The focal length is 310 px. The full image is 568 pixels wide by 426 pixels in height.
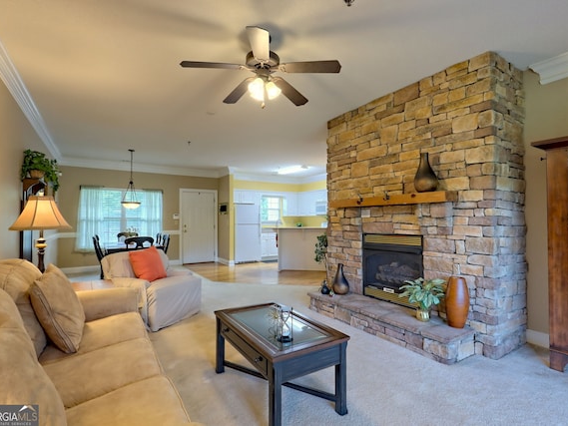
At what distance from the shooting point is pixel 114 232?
7.34 metres

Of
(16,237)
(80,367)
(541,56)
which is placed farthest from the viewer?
(16,237)

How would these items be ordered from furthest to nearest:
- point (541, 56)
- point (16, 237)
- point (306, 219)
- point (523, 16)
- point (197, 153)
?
point (306, 219)
point (197, 153)
point (16, 237)
point (541, 56)
point (523, 16)

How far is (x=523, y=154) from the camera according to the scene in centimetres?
283

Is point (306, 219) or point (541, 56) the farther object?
point (306, 219)

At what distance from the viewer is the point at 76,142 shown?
18.2 feet

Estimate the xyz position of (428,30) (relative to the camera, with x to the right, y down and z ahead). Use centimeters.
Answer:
(109, -137, 227)

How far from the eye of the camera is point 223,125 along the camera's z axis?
4.52 meters

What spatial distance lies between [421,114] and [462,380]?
2.40 metres

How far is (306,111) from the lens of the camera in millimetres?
3933

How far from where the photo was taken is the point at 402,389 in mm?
2101

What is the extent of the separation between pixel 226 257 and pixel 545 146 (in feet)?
23.0

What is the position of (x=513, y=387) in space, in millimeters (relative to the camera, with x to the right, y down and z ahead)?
(1607, 1222, 2091)

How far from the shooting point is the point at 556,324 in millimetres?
2302

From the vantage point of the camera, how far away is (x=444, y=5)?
2.00m

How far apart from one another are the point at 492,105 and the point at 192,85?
9.28 feet

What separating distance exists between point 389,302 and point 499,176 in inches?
65.6

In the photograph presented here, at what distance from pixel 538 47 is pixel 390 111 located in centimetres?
133

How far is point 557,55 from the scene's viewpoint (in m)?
2.56

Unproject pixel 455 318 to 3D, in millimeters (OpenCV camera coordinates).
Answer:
(1483, 912, 2596)

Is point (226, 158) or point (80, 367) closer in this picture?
point (80, 367)

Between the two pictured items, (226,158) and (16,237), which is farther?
(226,158)

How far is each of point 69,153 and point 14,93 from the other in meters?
3.60
